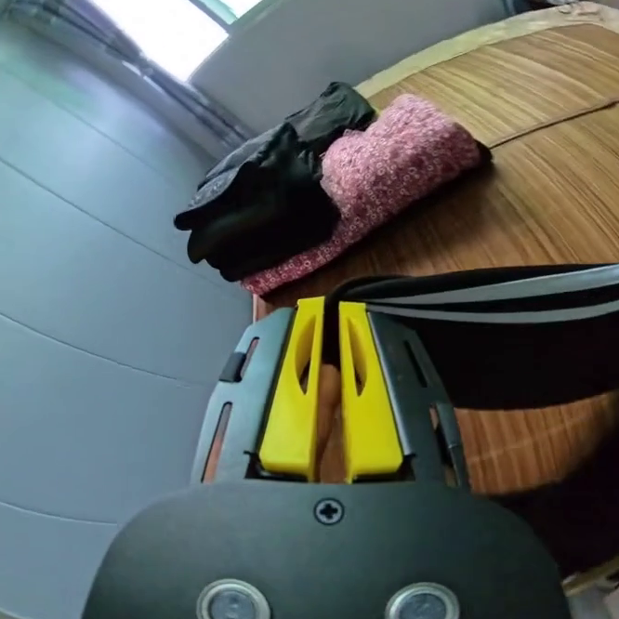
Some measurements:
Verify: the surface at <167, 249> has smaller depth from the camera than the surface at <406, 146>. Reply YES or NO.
NO
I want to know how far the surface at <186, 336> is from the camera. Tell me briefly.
In this image, the depth of the surface at <186, 336> is roughly 1.331 meters.
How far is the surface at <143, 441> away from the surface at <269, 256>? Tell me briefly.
The straight-line distance between the surface at <143, 441> and the surface at <269, 256> is 0.980 meters.
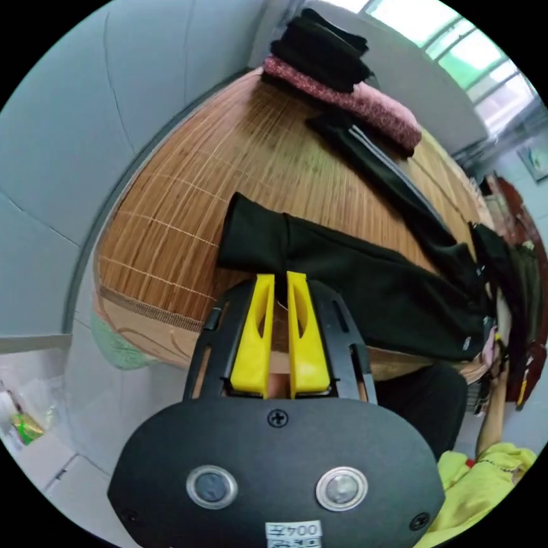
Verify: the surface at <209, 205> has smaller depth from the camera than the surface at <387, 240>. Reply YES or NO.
YES
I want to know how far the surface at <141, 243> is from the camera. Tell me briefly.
In this image, the depth of the surface at <141, 243> is roughly 0.224 meters.
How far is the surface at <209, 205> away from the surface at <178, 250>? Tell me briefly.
The straight-line distance between the surface at <209, 205> and the surface at <178, 250> is 0.092 meters.
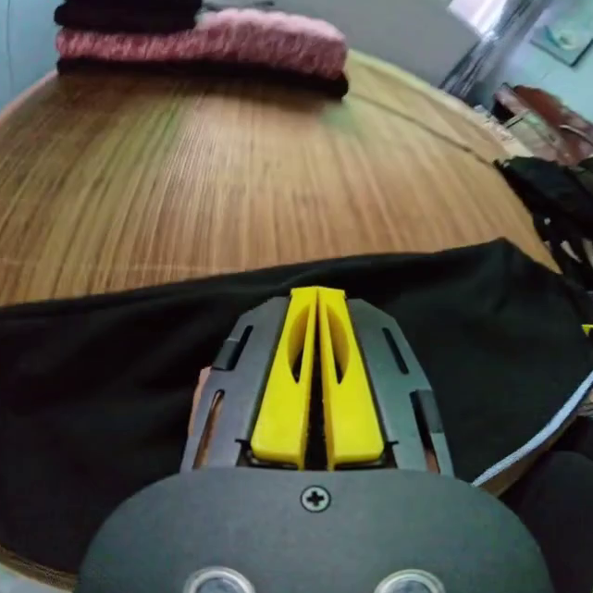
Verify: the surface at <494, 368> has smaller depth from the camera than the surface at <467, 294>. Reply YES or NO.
YES
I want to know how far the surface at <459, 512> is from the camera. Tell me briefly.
In this image, the depth of the surface at <459, 512> is roughly 0.038 meters.
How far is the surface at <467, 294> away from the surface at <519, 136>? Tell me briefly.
The straight-line distance between the surface at <467, 294> and the surface at <519, 136> is 2.351 meters.
